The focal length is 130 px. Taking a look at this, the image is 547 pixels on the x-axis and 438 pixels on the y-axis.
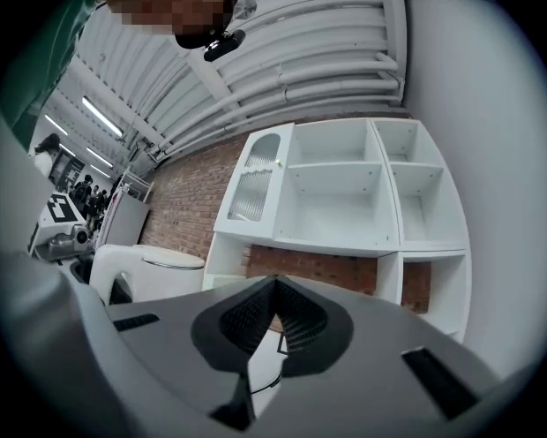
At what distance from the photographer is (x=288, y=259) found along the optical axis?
2.416ft

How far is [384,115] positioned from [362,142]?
2.487ft

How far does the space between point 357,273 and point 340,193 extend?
0.420m

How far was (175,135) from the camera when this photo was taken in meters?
1.609

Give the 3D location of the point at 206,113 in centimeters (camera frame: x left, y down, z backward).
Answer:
(82.3, -125.8, -123.8)

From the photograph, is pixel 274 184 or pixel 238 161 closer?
pixel 274 184

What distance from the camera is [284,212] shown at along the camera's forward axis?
1.804ft

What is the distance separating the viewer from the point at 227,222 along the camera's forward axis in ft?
1.867

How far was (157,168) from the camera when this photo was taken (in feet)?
9.235

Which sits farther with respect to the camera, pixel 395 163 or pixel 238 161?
pixel 238 161

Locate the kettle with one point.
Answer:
[146,266]

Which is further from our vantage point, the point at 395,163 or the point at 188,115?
the point at 188,115

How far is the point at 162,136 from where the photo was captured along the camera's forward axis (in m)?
2.180

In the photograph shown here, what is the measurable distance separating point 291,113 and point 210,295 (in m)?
1.645

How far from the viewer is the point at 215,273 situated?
1.911 feet

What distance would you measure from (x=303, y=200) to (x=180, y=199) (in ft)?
5.216

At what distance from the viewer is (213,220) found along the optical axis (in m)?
1.111

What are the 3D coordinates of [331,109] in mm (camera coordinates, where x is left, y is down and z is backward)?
(-585, -1106, -1037)
